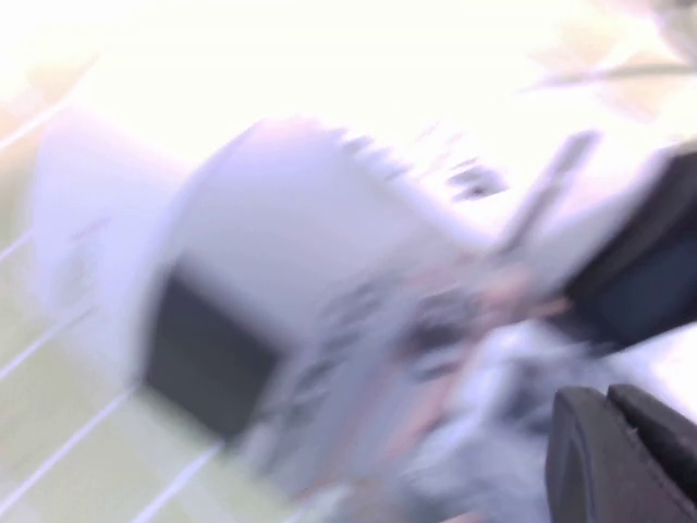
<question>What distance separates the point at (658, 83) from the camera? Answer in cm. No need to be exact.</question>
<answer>34 cm</answer>
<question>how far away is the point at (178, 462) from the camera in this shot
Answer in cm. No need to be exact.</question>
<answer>26 cm</answer>
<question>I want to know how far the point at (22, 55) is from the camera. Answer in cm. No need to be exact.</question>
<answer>33 cm</answer>
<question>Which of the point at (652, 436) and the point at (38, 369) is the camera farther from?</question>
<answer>The point at (38, 369)</answer>
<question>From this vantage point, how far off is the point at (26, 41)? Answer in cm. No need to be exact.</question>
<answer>33 cm</answer>
